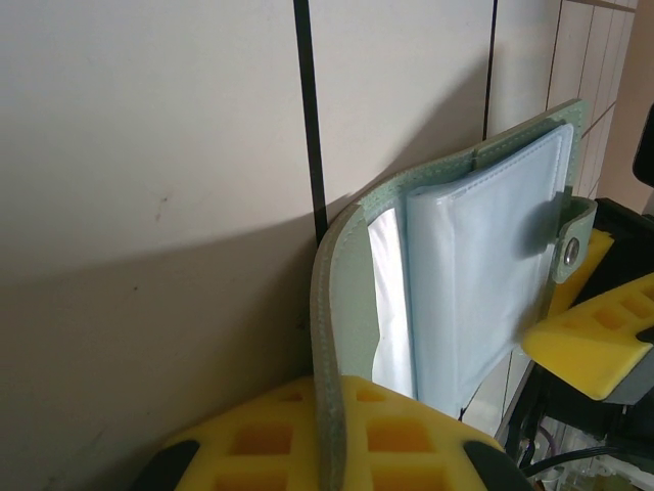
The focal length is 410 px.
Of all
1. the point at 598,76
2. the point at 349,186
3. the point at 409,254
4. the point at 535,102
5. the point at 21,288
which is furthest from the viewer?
the point at 598,76

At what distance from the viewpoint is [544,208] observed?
0.161 meters

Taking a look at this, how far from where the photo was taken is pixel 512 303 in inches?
6.50

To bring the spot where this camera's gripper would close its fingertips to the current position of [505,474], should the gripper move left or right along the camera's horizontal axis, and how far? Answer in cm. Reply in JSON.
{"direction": "right", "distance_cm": 2.3}

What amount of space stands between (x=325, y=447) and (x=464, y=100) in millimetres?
114

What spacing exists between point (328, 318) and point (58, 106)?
52mm

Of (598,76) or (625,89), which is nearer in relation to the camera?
(598,76)

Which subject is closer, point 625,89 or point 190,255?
point 190,255

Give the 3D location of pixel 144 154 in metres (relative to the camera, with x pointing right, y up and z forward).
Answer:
(-0.023, 0.012, 0.052)

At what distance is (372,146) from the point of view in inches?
3.68

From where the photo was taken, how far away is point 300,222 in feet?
0.260

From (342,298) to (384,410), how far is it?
26mm

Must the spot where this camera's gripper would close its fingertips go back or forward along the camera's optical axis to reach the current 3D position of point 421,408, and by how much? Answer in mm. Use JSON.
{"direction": "back", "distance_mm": 20}

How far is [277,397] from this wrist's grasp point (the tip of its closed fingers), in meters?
0.019

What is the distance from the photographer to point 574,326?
0.519 ft

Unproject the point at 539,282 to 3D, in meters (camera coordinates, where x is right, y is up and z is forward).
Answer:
(0.096, -0.016, 0.180)

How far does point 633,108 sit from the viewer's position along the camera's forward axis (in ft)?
1.783

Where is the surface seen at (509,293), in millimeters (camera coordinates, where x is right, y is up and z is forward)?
(73, -18, 160)

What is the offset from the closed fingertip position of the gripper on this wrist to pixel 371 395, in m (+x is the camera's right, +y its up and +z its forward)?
(0.008, 0.005, -0.015)

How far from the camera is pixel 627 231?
7.67 inches

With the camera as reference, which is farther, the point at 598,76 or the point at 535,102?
the point at 598,76

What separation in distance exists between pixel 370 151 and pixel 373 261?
2.7 cm

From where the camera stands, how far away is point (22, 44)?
4.0cm

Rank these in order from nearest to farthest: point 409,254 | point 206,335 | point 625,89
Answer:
point 206,335 → point 409,254 → point 625,89

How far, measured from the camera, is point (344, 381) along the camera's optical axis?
0.281ft

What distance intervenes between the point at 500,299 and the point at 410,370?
50 mm
